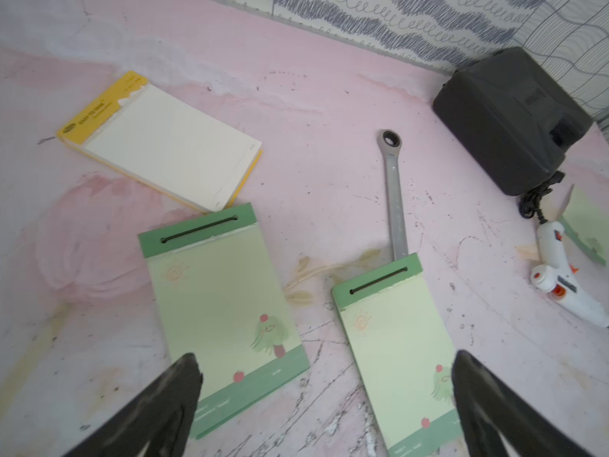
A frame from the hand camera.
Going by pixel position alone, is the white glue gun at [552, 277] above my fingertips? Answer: yes
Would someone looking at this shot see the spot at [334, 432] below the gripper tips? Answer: yes
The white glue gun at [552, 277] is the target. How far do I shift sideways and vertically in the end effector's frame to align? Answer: 11.2 in to the right, 4.4 in down
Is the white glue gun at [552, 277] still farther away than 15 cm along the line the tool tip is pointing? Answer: yes
